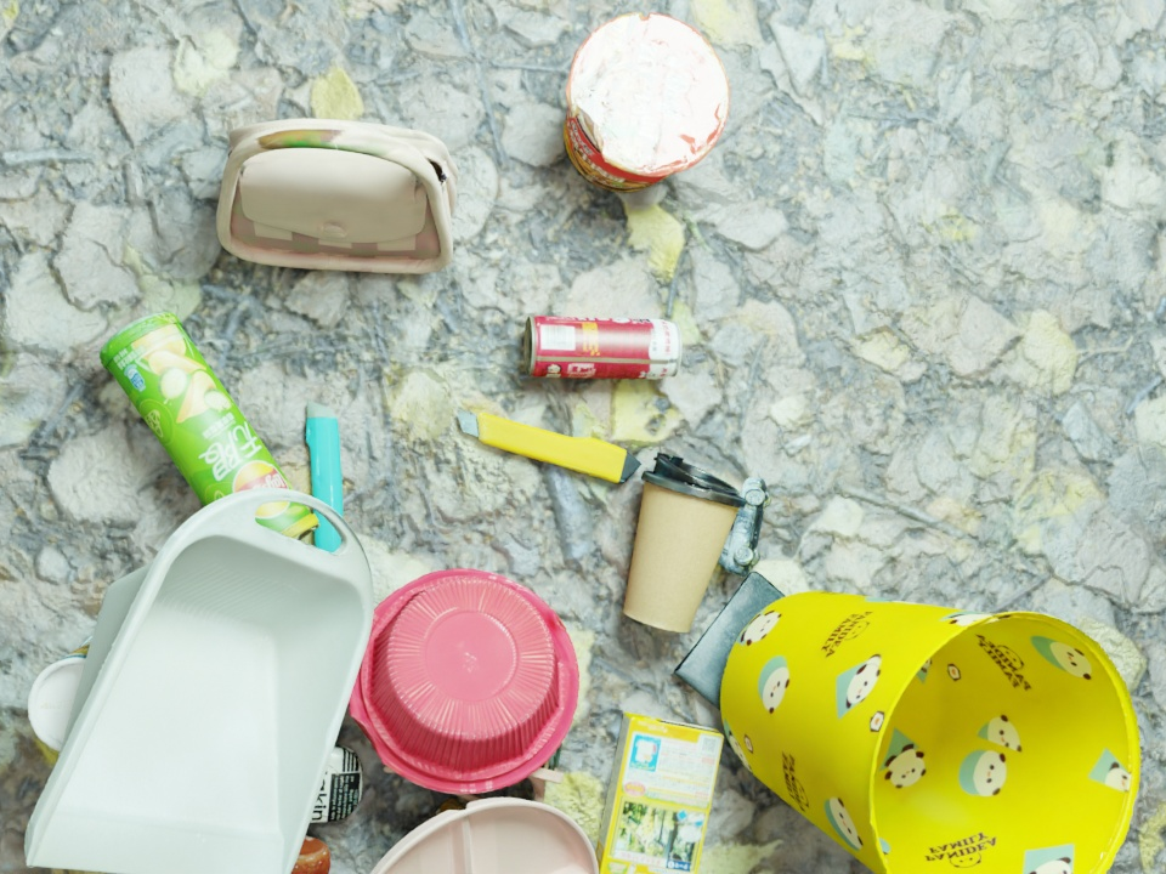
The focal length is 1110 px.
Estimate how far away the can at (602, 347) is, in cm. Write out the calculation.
Opposite edges: (524, 346), (681, 351)
Physical size across the line of sight ≈ 13.8 cm
Size in the image = √((681 − 524)² + (351 − 346)²) = 157 px
Distance from the camera = focal length × physical size ÷ size in the image = 1110 × 13.8 ÷ 157 = 97.6 cm
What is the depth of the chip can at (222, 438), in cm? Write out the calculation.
Opposite edges: (141, 319), (295, 538)
Physical size across the line of sight ≈ 21.9 cm
Size in the image = √((295 − 141)² + (538 − 319)²) = 268 px
Distance from the camera = focal length × physical size ÷ size in the image = 1110 × 21.9 ÷ 268 = 90.7 cm
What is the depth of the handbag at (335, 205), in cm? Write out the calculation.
Opposite edges: (220, 189), (454, 202)
Physical size across the line of sight ≈ 18.1 cm
Size in the image = √((454 − 220)² + (202 − 189)²) = 234 px
Distance from the camera = focal length × physical size ÷ size in the image = 1110 × 18.1 ÷ 234 = 85.9 cm
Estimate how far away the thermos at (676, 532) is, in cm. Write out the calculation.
Opposite edges: (701, 470), (636, 621)
Physical size across the line of sight ≈ 14.3 cm
Size in the image = √((701 − 636)² + (621 − 470)²) = 164 px
Distance from the camera = focal length × physical size ÷ size in the image = 1110 × 14.3 ÷ 164 = 96.8 cm
